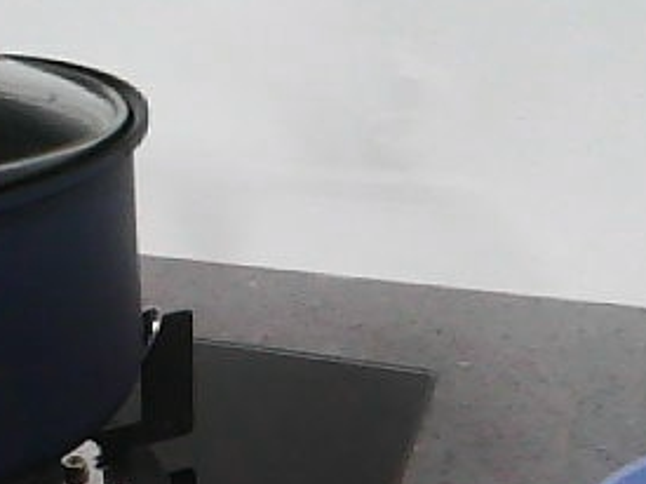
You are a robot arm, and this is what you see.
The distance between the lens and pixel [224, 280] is 23.2 in.
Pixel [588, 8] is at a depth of 21.7 in.
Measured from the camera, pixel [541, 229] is 23.2 in away.
